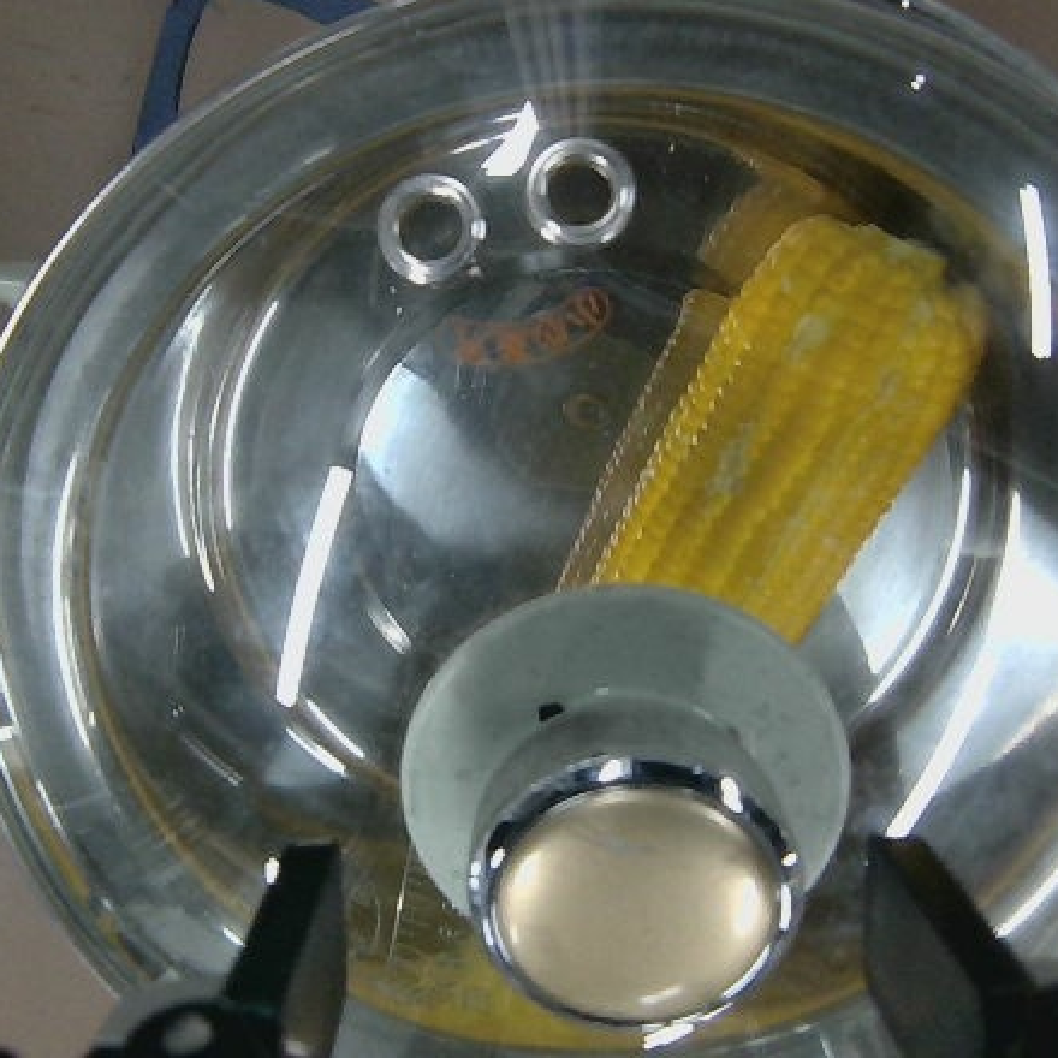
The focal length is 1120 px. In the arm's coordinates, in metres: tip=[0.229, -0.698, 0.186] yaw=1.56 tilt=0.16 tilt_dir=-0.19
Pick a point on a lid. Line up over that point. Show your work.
Lid: at (337, 390)
Where the gripper would land: (599, 883)
Offset right in the image ≈ -0.060 m
Offset up in the image ≈ 0.047 m
Image right, in the arm's axes = (cos(yaw), sin(yaw)) = (cos(1.56), sin(1.56)) = (0.011, 1.000)
Image up, in the arm's axes = (-sin(yaw), cos(yaw)) = (-1.000, 0.011)
Move = offset right · image right + offset up · image up = -0.060 · (0.011, 1.000) + 0.047 · (-1.000, 0.011) = (-0.048, -0.059) m
New position = tip + move = (0.229, -0.698) + (-0.048, -0.059) = (0.181, -0.757) m
Distance to move = √((-0.048)² + (-0.059)²) = 0.076 m
Already lined up (within 0.02 m)? 0.076 ≥ 0.02, so no
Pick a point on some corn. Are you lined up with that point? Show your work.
Corn: at (840, 359)
Where the gripper would land: (599, 883)
Offset right in the image ≈ 0.052 m
Offset up in the image ≈ 0.062 m
Image right, in the arm's axes = (cos(yaw), sin(yaw)) = (cos(1.56), sin(1.56)) = (0.011, 1.000)
Image up, in the arm's axes = (-sin(yaw), cos(yaw)) = (-1.000, 0.011)
Move = offset right · image right + offset up · image up = 0.052 · (0.011, 1.000) + 0.062 · (-1.000, 0.011) = (-0.061, 0.053) m
New position = tip + move = (0.229, -0.698) + (-0.061, 0.053) = (0.168, -0.645) m
Distance to move = √((-0.061)² + 0.053²) = 0.081 m
Lined up (within 0.02 m)? 0.081 ≥ 0.02, so no
